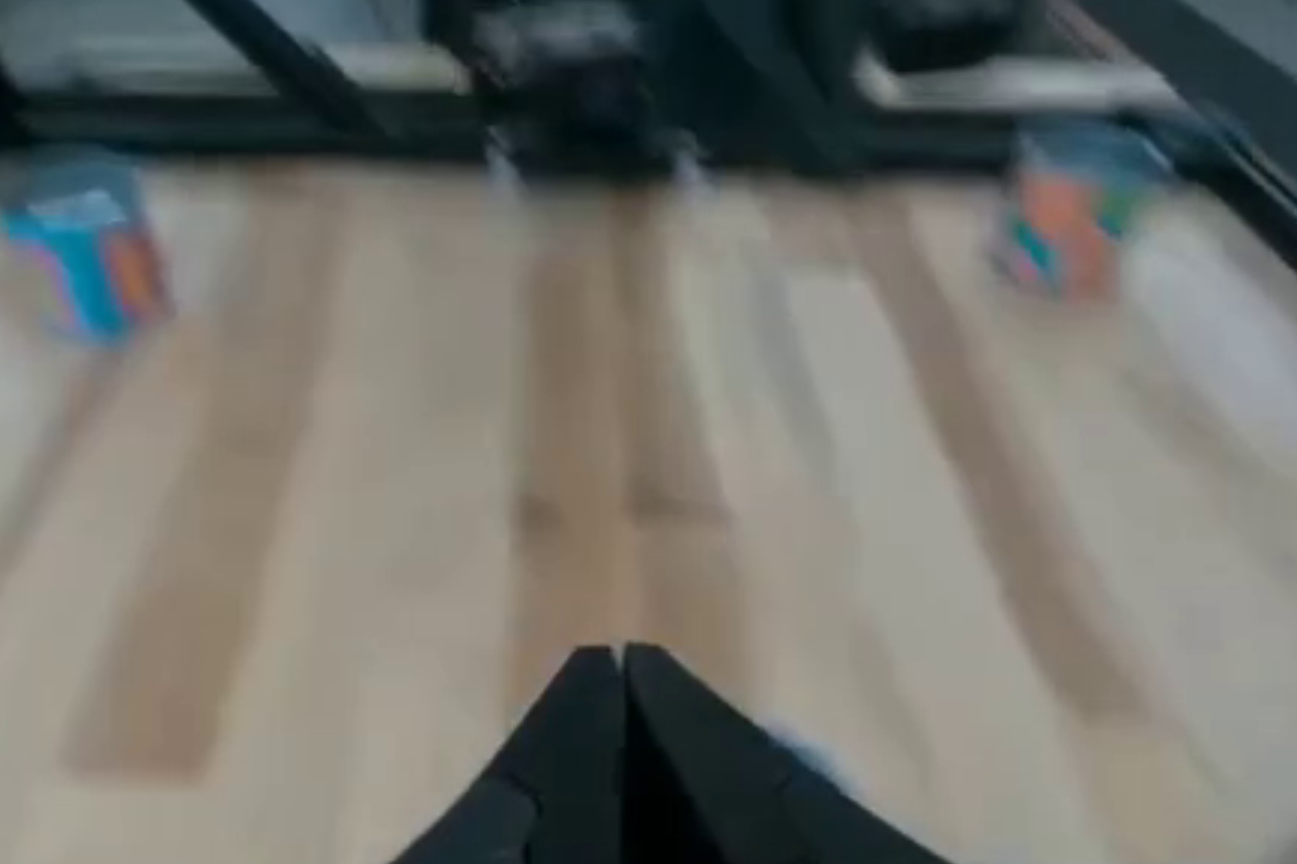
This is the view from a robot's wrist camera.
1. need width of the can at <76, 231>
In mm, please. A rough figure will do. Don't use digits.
Fifty-three millimetres
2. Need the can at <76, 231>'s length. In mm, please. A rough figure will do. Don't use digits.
Eighty-five millimetres
